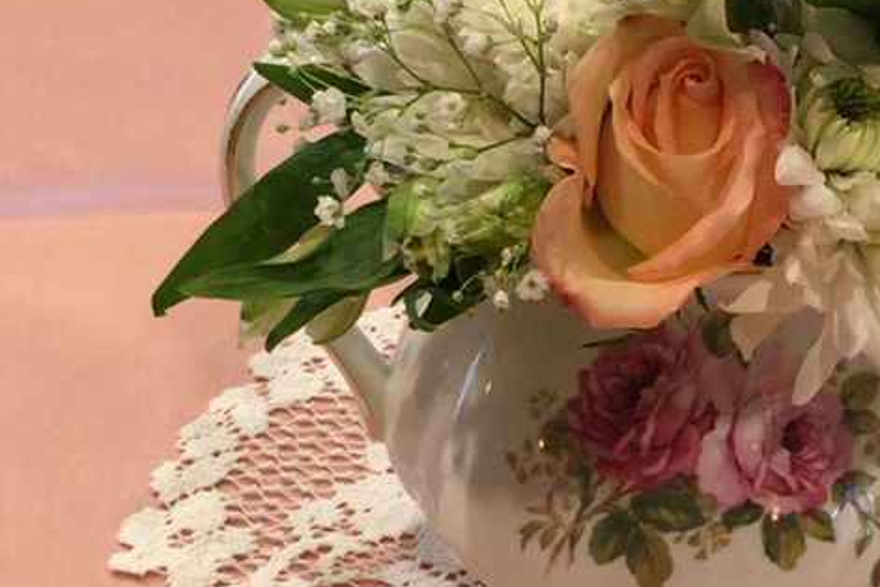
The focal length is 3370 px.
Question: Let's figure out how wide the teapot handle is. Tell me briefly.
Answer: 43 mm or so.

Question: the depth at the flower arrangement? Answer in a sentence.
Answer: The camera is 687 mm from the flower arrangement.

Question: How much length does the teapot handle have? Answer in a sentence.
Answer: It's 89 mm long.

Question: Straight-line distance, the teapot handle at <236, 184> to the flower arrangement at <718, 40>? Answer in a sentence.
Answer: My estimate is 159 mm.

